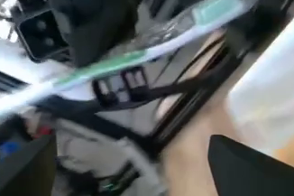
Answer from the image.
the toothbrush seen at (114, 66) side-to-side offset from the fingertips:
left 0.5 cm
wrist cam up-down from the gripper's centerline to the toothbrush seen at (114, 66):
up 1.0 cm
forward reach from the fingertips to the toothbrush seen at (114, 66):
7.5 cm
